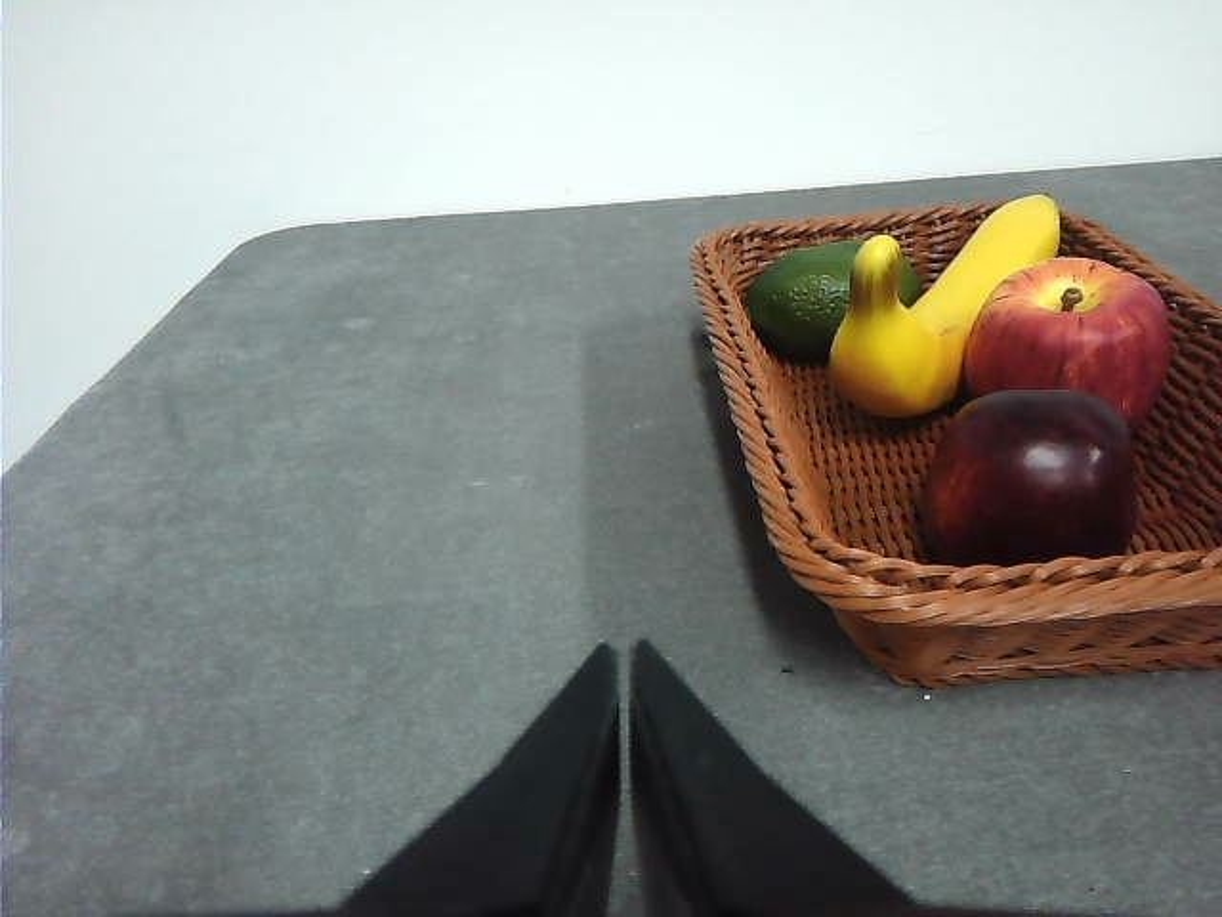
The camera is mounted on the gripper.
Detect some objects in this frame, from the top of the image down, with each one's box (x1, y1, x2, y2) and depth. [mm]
- yellow banana: [829, 195, 1060, 416], 322 mm
- brown wicker basket: [691, 201, 1222, 686], 340 mm
- green avocado: [745, 239, 922, 361], 405 mm
- red apple: [964, 256, 1170, 426], 305 mm
- dark red apple: [922, 390, 1136, 565], 254 mm

